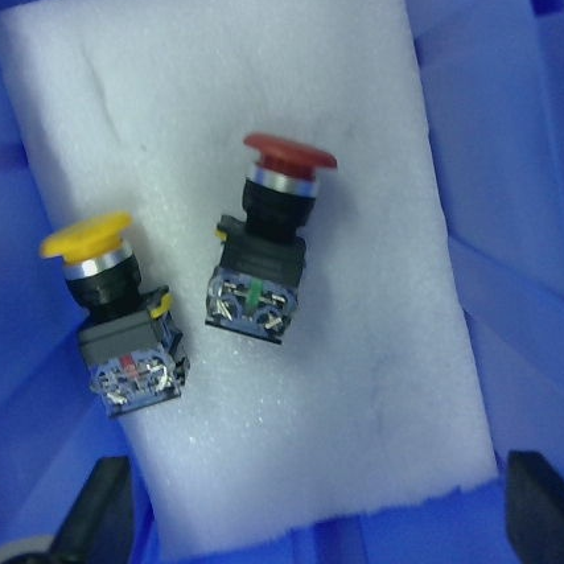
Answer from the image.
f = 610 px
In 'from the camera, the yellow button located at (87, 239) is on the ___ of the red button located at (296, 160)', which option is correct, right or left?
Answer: left
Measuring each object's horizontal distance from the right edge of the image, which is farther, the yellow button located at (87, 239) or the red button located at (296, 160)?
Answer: the yellow button
